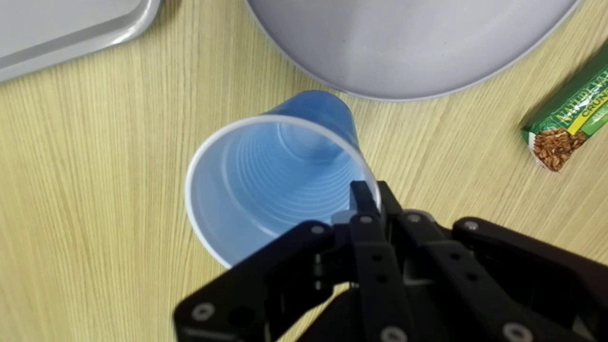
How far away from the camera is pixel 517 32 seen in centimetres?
26.3

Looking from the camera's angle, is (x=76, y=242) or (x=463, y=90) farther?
(x=76, y=242)

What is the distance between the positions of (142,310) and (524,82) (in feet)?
1.750

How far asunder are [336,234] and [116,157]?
327 millimetres

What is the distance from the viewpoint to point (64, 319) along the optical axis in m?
0.520

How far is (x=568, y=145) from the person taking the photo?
285mm

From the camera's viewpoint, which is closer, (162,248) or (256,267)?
(256,267)

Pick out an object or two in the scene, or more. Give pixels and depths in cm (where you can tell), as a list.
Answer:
- cup [285, 171]
- round grey plate [418, 43]: 28.0 cm

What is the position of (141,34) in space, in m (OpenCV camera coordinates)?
(-0.138, -0.110, 0.290)

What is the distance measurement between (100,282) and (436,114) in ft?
1.547

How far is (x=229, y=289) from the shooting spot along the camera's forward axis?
0.297 feet

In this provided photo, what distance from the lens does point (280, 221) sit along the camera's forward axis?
208mm

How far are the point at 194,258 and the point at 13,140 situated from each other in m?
0.233

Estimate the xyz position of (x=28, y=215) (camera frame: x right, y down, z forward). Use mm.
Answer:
(-341, 59, 424)

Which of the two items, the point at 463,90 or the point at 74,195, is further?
the point at 74,195

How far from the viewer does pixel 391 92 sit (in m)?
0.293

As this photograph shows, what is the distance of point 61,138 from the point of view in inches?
14.38

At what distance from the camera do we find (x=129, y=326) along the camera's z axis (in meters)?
0.510
